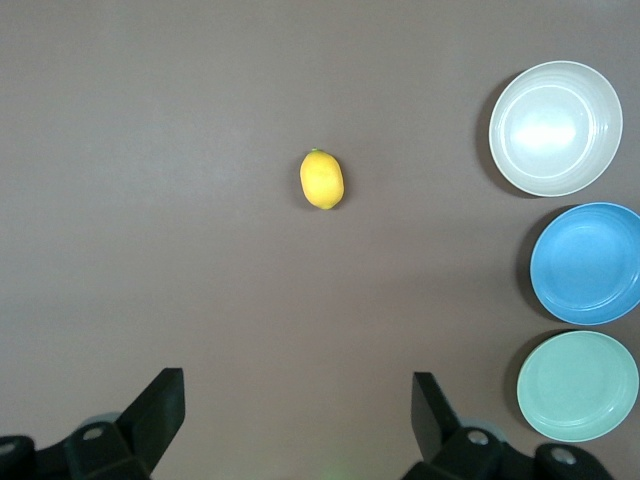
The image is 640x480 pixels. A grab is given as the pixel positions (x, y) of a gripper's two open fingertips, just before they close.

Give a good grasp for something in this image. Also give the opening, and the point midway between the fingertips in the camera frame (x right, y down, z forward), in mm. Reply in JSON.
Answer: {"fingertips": [[296, 184], [348, 174]], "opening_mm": 80, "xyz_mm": [-2, -97, 587]}

